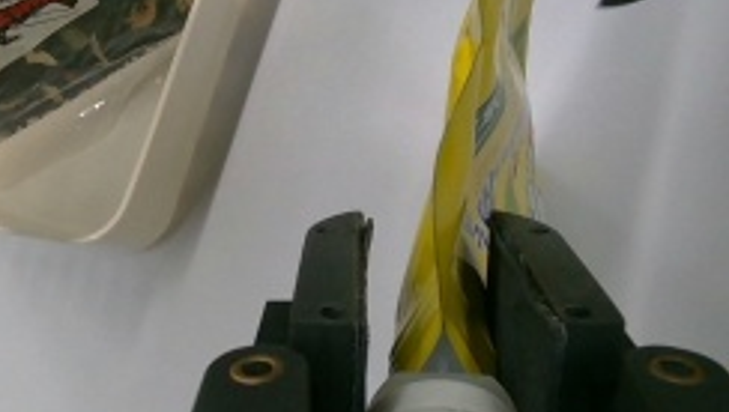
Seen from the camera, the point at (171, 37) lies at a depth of 310 millimeters.
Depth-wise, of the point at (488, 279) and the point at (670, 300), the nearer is the point at (488, 279).
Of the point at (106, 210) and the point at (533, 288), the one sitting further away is the point at (106, 210).
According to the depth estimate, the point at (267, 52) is 324 millimeters from the camera.
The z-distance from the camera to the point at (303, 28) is 323 millimeters.
